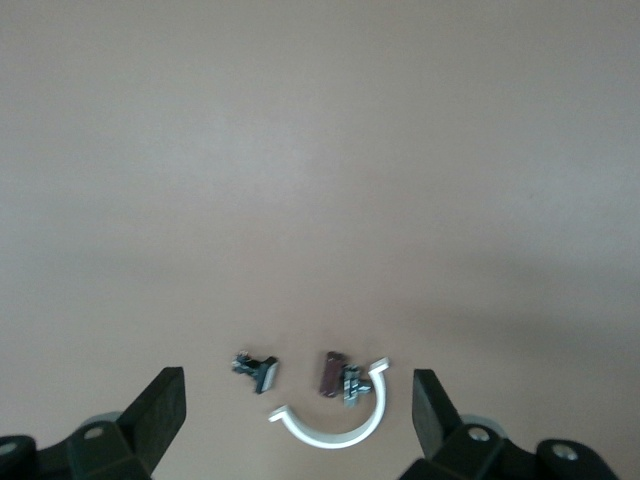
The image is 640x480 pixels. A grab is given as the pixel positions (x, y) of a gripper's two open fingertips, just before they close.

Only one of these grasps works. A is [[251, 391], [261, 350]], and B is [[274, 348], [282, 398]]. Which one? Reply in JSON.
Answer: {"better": "A", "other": "slips"}

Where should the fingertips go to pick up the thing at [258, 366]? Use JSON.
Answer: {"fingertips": [[257, 399], [260, 345]]}

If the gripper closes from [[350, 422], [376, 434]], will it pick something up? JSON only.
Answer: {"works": true}

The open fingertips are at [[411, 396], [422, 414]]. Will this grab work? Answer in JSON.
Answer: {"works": false, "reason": "misses"}

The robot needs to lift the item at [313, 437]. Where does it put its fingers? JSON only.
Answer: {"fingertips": [[347, 416], [366, 448]]}

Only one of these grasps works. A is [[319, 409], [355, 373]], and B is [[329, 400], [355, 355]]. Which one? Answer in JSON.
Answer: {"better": "B", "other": "finger_hits_object"}

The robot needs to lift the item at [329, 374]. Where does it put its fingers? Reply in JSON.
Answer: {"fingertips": [[333, 401], [356, 358]]}

